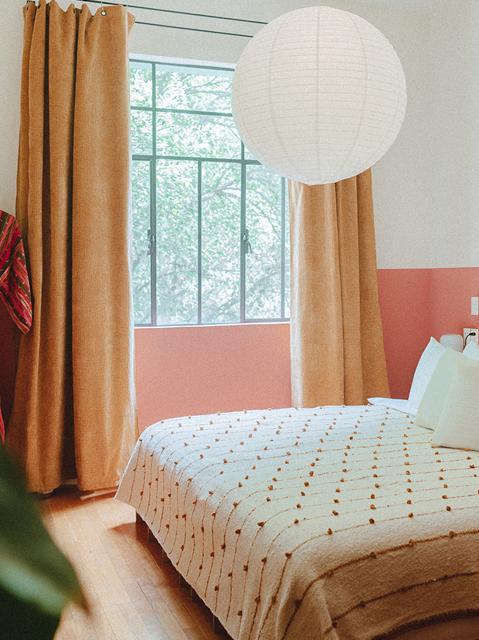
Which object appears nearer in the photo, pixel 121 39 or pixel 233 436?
pixel 233 436

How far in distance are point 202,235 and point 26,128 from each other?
124 centimetres

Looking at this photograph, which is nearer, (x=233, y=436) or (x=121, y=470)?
(x=233, y=436)

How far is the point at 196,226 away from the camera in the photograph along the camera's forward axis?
15.9 feet

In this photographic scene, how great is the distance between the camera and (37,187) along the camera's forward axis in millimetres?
4087

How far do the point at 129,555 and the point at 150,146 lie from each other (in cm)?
258

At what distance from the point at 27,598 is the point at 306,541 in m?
1.79

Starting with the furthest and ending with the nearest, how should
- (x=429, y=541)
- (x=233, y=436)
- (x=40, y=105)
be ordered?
(x=40, y=105)
(x=233, y=436)
(x=429, y=541)

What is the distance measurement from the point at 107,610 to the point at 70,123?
261 cm

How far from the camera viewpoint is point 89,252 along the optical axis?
4.15m

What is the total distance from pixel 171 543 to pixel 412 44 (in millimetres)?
3699

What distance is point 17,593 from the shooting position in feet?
0.91

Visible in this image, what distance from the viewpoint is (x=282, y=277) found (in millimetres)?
4958

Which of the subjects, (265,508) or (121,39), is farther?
(121,39)

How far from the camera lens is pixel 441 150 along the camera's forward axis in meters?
4.91

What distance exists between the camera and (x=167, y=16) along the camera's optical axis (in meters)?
4.49

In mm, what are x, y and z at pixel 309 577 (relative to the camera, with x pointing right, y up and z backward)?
(180, -660, -1883)

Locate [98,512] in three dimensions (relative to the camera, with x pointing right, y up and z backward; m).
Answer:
(-0.72, -0.99, -3.84)

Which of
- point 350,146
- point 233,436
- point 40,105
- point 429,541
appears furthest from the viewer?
point 40,105

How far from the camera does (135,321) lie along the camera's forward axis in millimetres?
4683

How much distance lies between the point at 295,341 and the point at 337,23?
241cm

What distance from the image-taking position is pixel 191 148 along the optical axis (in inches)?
191

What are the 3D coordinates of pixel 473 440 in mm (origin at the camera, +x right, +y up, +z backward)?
(926, -477, -2890)
